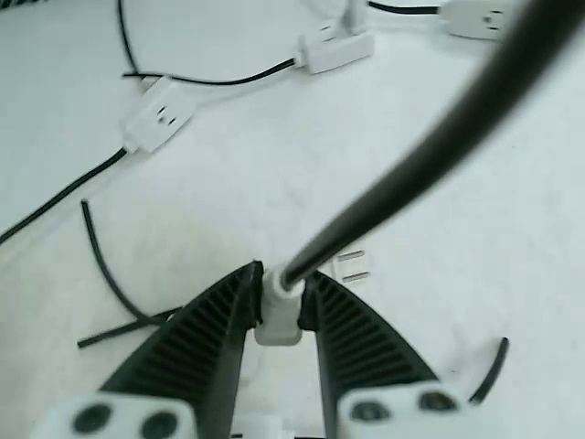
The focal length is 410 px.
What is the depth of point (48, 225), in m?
0.306
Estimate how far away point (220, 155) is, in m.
0.288
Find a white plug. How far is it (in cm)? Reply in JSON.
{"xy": [277, 322], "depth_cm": 12.5}
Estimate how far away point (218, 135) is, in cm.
29.4
